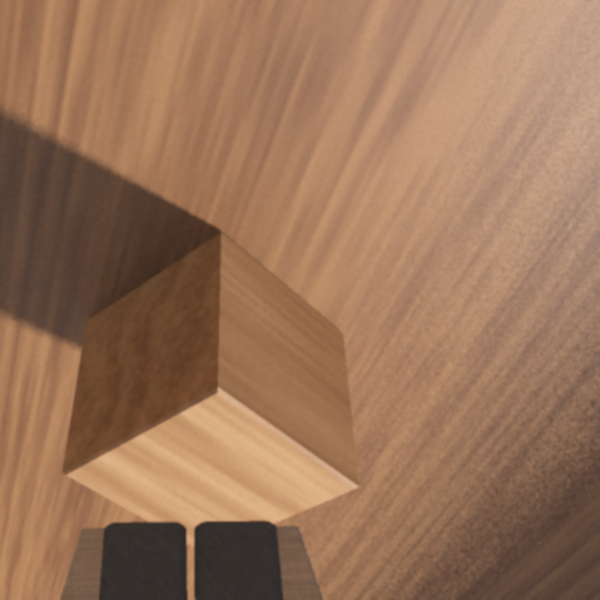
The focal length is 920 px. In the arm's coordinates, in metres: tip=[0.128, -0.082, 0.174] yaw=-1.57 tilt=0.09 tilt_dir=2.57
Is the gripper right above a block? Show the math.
Block: at (212, 397)
Spot straight below the gripper: (209, 104)
Offset right in the picture ≈ 0.002 m
Offset up in the picture ≈ -0.035 m
Picture right, in the arm's axes = (cos(yaw), sin(yaw)) = (cos(-1.57), sin(-1.57)) = (0.001, -1.000)
Picture up, in the arm's axes = (-sin(yaw), cos(yaw)) = (1.000, 0.001)
Move = offset right * picture right + offset up * picture up = 0.002 * (0.001, -1.000) + (-0.035) * (1.000, 0.001) = (-0.035, -0.002) m
Target = tip + move = (0.128, -0.082) + (-0.035, -0.002) = (0.093, -0.084) m
Length of the move = sqrt((-0.035)^2 + (-0.002)^2) = 0.035 m
Lined up (within 0.02 m)? 0.035 >= 0.02, so no
